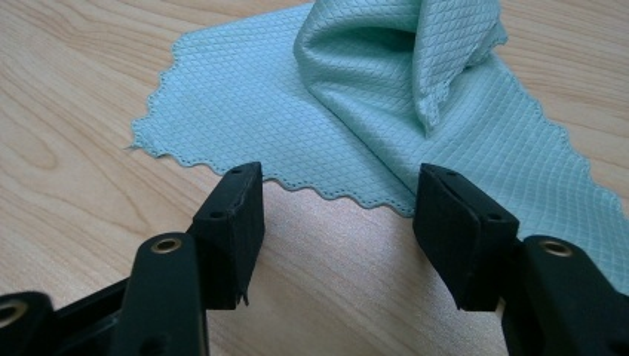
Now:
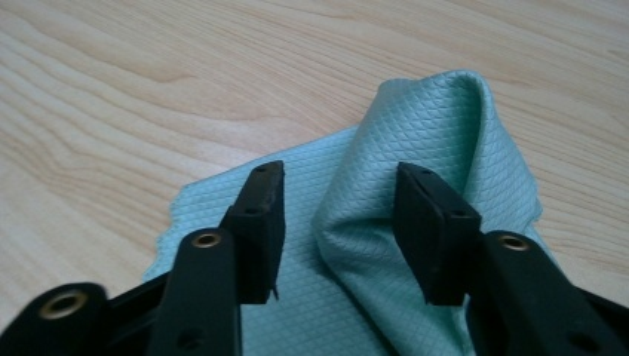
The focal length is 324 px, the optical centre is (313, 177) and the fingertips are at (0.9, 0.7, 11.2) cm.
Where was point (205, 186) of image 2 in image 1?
[204, 33]
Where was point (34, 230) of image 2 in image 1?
[56, 72]
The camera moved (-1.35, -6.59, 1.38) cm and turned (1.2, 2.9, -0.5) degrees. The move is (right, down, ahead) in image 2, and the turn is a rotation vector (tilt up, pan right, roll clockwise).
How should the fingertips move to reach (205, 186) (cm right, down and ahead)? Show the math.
In image 1: (204, 33)
Lens distortion: small
With the camera's turn undone = (204, 33) rotated by (-1.2, -2.9, 0.5) degrees = (188, 37)
Parallax in y = 37 - 186 = -149 px
Pixels from centre = 37 - 177 = -140 px
Depth = (focal length * move down - pixels from centre * move ahead) / parallax = (324 * (-6.59) - (-140) * 1.38) / (-149) = (-2135.16 - (-193.2)) / (-149) = -1941.96 / (-149) = 13.0 cm
Right of the camera = (x - centre x) * depth / focal length = (205 - 313) * 13.0 / 324 = -4.3 cm
Down from the camera = (y - centre y) * depth / focal length = (186 - 177) * 13.0 / 324 = 0.4 cm
Offset = (right, down, depth) - fingertips = (-4.3, 0.4, 13.0) - (0.9, 0.7, 11.2) = (-5.2, -0.3, 1.8) cm
Between the fingers? no
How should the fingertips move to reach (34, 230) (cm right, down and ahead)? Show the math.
In image 1: (56, 72)
Lens distortion: small
With the camera's turn undone = (56, 72) rotated by (-1.2, -2.9, 0.5) degrees = (31, 73)
Parallax in y = 73 - 230 = -157 px
Pixels from centre = 73 - 177 = -104 px
Depth = (focal length * move down - pixels from centre * move ahead) / parallax = (324 * (-6.59) - (-104) * 1.38) / (-157) = (-2135.16 - (-143.52)) / (-157) = -1991.64 / (-157) = 12.7 cm
Right of the camera: about -11.1 cm
Down from the camera: about 2.1 cm
Offset = (right, down, depth) - fingertips = (-11.1, 2.1, 12.7) - (0.9, 0.7, 11.2) = (-12.0, 1.4, 1.5) cm
Between the fingers? no
